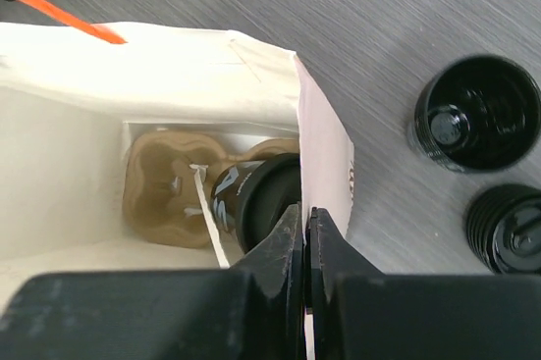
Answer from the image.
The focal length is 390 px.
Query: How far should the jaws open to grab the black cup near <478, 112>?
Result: 9.0 cm.
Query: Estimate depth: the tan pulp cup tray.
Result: 37.3 cm.
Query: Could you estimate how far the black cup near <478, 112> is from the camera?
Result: 34.6 cm.
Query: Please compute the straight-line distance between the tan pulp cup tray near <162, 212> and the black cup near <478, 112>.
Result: 31.2 cm.
